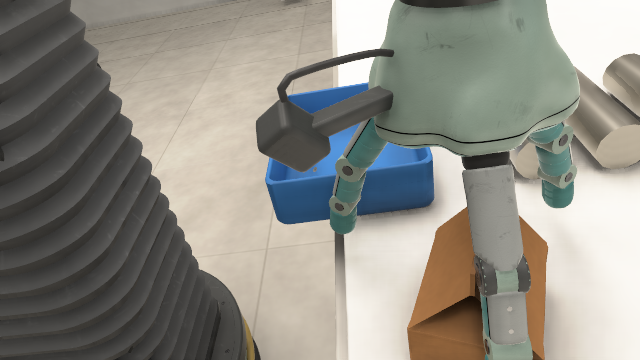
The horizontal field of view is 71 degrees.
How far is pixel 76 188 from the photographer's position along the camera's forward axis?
566 millimetres

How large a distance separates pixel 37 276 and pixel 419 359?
20.26 inches

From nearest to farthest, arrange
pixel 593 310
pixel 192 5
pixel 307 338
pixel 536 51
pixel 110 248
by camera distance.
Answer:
pixel 536 51 < pixel 593 310 < pixel 110 248 < pixel 307 338 < pixel 192 5

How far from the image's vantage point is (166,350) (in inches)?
29.02

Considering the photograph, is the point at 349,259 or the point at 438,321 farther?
the point at 349,259

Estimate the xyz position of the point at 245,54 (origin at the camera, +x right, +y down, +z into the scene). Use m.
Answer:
(-0.518, -0.873, 3.150)

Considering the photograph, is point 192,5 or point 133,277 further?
point 192,5

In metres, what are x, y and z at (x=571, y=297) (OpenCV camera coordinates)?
(0.151, 0.070, 0.272)

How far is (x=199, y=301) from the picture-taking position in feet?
2.867

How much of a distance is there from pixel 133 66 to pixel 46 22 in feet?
10.185

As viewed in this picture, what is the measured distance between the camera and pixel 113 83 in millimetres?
3157

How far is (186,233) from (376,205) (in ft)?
4.566

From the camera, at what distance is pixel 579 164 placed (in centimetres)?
37.0

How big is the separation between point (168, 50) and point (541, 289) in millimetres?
3744

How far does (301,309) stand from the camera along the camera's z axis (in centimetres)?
126.2

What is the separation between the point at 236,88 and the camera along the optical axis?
2672 millimetres

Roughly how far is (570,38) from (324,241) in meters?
1.020

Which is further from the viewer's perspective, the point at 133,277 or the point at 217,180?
the point at 217,180

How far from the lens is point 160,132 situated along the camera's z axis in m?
2.368

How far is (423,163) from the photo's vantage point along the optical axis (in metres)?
0.334

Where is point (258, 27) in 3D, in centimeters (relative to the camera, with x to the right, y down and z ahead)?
(-49.4, -122.6, 364.1)

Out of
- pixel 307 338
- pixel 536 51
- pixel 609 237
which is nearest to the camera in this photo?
pixel 536 51

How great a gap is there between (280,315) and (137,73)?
8.468 ft
